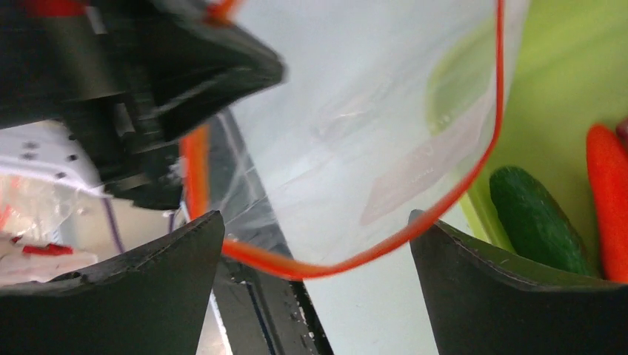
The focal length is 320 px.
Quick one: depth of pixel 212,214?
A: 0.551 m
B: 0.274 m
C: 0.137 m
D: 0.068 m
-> C
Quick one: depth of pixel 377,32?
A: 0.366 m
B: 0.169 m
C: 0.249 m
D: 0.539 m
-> A
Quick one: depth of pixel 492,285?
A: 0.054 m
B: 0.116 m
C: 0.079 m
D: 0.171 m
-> C
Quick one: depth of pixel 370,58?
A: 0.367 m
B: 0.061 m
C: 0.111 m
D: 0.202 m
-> A
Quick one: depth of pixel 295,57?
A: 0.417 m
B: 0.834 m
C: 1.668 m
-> A
